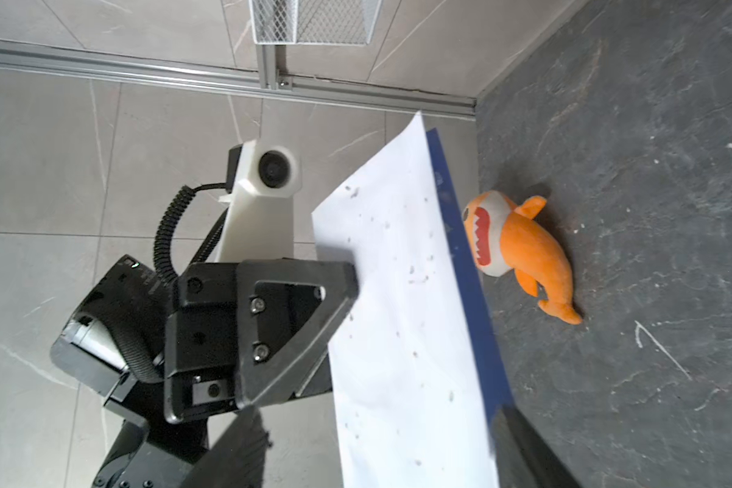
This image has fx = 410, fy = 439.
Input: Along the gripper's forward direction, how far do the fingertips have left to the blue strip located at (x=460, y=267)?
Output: 4.6 centimetres
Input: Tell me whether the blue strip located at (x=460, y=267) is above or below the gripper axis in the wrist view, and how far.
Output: 0.8 centimetres up
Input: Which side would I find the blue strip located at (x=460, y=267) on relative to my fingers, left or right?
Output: right
